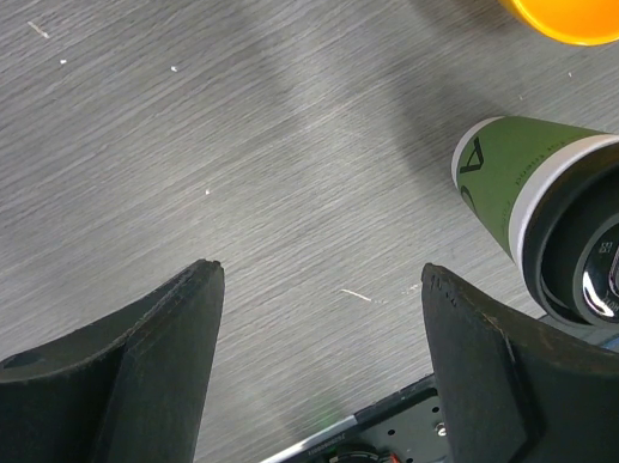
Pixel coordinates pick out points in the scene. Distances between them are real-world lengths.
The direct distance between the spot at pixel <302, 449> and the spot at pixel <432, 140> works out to 27.0cm.
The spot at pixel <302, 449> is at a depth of 39.3cm.
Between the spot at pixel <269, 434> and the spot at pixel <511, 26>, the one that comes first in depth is the spot at pixel <511, 26>.
